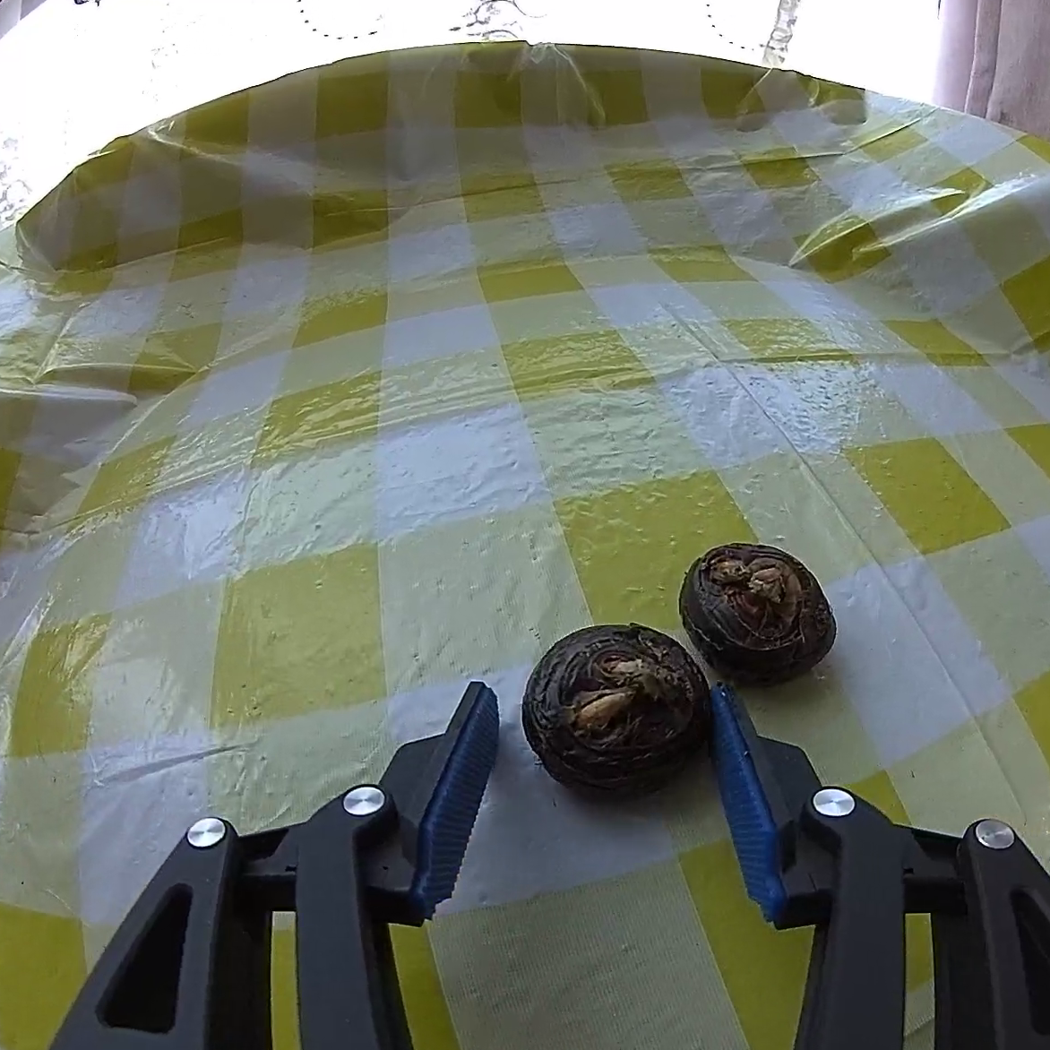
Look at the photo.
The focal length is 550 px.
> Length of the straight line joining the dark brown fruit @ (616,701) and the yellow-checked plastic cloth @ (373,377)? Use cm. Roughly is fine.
Around 20 centimetres.
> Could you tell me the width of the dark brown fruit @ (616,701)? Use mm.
Around 39 millimetres.
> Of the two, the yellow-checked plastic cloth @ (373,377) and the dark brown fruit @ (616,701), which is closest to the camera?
The dark brown fruit.
